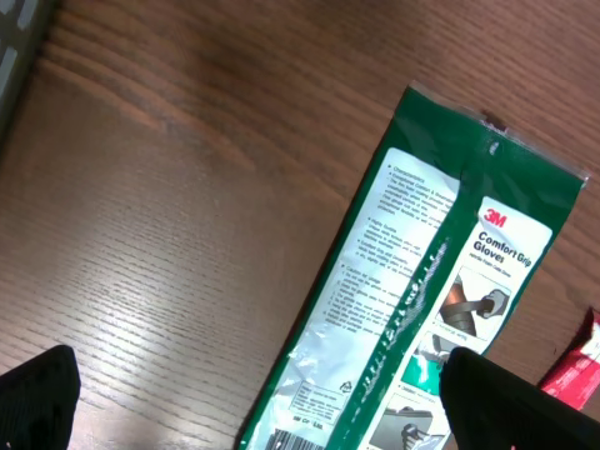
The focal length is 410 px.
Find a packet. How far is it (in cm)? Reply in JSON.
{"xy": [463, 201], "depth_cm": 25.5}
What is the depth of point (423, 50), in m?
0.253
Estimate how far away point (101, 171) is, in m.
0.243
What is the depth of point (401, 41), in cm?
25.1
